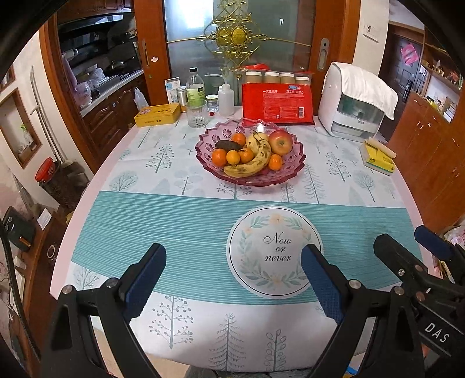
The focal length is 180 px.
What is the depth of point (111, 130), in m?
1.270
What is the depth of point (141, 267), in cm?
8.3
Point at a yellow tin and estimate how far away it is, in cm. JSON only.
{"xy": [158, 115], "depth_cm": 60.5}
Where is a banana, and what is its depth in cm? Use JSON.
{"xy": [253, 166], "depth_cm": 40.5}
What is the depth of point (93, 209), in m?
0.391
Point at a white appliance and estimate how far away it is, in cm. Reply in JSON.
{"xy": [356, 102], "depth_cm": 45.5}
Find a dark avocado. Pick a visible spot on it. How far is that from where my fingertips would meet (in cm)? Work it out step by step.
Where the fingertips would meet: pixel (231, 243), depth ≈ 13.1 cm
Dark avocado: pixel (228, 145), depth ≈ 44.4 cm
Ahead = object depth - fingertip depth = 44.4 - 13.1 = 31.3 cm
Right of the fingertips ≈ -0.7 cm
Down from the fingertips ≈ -16.6 cm
Distance = sqrt(ahead^2 + right^2 + down^2) = sqrt(31.3^2 + (-0.7)^2 + (-16.6)^2) = 35.4 cm
